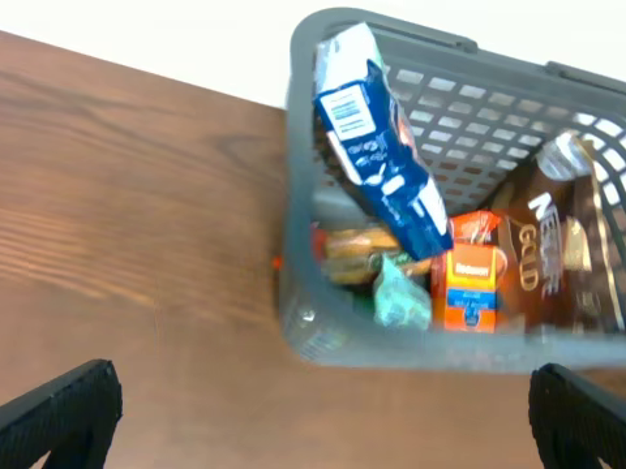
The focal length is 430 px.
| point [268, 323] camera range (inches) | 20.0 |
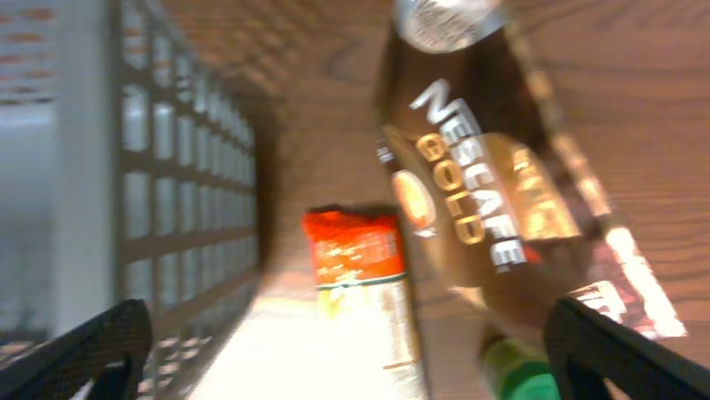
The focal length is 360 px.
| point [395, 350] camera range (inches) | 13.0 |
